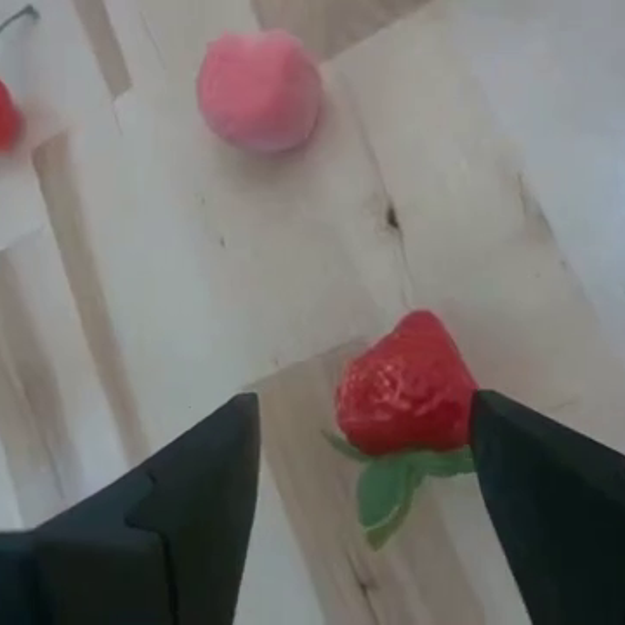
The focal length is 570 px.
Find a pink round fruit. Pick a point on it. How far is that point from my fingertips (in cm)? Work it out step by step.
Where the fingertips would meet: pixel (367, 411), depth ≈ 10.9 cm
Pink round fruit: pixel (259, 87), depth ≈ 13.3 cm
Ahead = object depth − fingertip depth = 13.3 − 10.9 = 2.4 cm
Right of the fingertips ≈ -2.3 cm
Down from the fingertips ≈ -7.2 cm
Straight-line distance = √(ahead² + right² + down²) = √(2.4² + (-2.3)² + (-7.2)²) = 7.9 cm
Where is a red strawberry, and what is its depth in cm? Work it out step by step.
Location: (408, 384)
Edges: (339, 388), (473, 377)
Size in the image = √((473 − 339)² + (388 − 377)²) = 134 px
Physical size ≈ 2.8 cm
Distance from the camera = focal length × physical size / size in the image = 570 × 2.8 / 134 = 11.9 cm
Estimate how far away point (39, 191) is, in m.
0.185
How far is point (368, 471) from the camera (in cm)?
11.6
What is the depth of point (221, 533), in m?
0.078
